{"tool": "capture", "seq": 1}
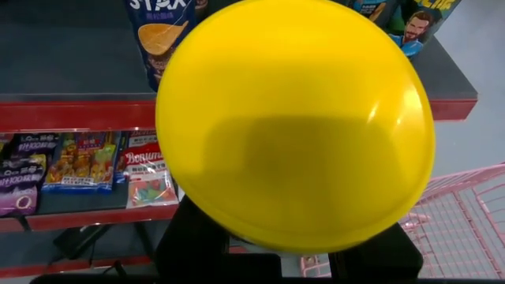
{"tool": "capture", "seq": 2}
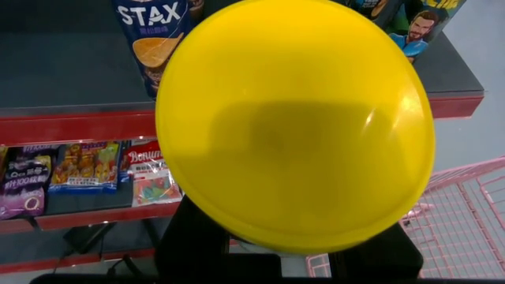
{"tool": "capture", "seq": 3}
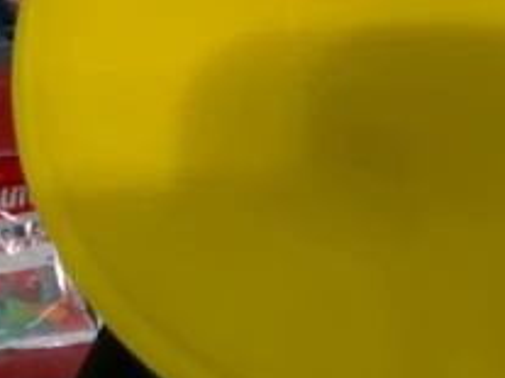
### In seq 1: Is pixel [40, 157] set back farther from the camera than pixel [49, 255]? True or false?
False

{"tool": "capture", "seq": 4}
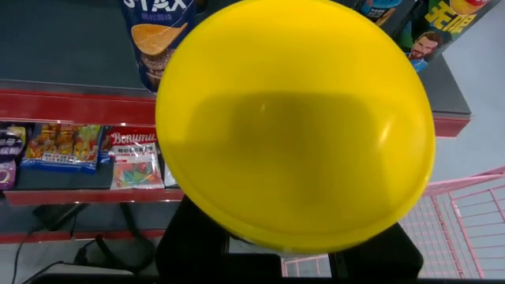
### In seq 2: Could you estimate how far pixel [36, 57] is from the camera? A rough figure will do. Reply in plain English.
Measured from the camera, pixel [36, 57] is 359 mm away.

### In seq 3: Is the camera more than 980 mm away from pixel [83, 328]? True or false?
False

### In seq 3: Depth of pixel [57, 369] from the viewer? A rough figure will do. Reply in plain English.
The distance between the lens and pixel [57, 369] is 733 mm.

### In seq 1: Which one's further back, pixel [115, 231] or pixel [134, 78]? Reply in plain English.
Of the two, pixel [115, 231] and pixel [134, 78], the farther is pixel [115, 231].

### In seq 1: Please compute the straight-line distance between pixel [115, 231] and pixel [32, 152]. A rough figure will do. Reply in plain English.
The direct distance between pixel [115, 231] and pixel [32, 152] works out to 450 mm.

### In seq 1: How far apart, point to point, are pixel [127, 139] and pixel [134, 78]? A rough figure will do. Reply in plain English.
The distance from pixel [127, 139] to pixel [134, 78] is 446 mm.

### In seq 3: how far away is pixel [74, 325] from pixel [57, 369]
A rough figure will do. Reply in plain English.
Measured in 3D, the distance from pixel [57, 369] to pixel [74, 325] is 48 mm.

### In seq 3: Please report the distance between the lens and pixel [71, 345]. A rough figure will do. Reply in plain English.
From the lens, pixel [71, 345] is about 717 mm away.

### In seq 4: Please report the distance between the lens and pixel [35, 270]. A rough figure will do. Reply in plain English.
From where the picture was taken, pixel [35, 270] is about 943 mm away.

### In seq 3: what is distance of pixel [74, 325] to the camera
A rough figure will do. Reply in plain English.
Pixel [74, 325] lies at roughly 717 mm from the camera.

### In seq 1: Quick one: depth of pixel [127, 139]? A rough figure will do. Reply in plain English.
From where the picture was taken, pixel [127, 139] is about 743 mm away.

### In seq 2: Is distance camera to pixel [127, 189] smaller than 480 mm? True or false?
False

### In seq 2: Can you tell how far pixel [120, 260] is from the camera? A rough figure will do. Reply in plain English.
Pixel [120, 260] appears at a camera distance of 1016 mm.

